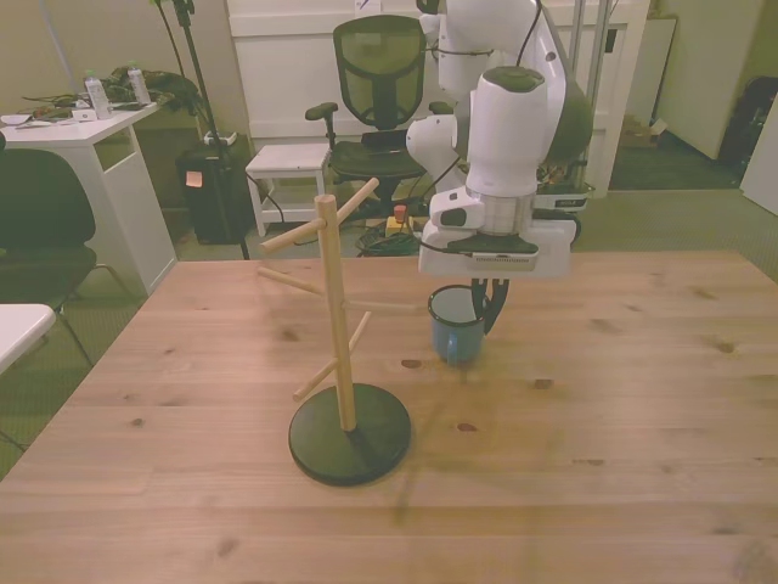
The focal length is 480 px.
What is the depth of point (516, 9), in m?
0.666
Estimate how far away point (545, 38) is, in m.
0.659
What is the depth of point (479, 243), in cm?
62.2
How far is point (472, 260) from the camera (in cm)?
63.2
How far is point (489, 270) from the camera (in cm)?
63.7
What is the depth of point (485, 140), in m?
0.537
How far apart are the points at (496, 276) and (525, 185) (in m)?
0.134
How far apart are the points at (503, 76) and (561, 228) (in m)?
0.197
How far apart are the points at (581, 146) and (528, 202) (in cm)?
12.1
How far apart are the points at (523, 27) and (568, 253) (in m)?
0.329
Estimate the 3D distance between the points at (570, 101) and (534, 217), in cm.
14.9
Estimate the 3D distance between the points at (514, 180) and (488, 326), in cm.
22.6
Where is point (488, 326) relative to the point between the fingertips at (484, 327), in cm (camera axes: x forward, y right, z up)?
-1.5, 0.2, 0.3
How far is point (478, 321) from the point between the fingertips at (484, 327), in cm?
2.4
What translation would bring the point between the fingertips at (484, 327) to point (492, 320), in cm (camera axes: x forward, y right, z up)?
-2.1, 0.8, 1.2
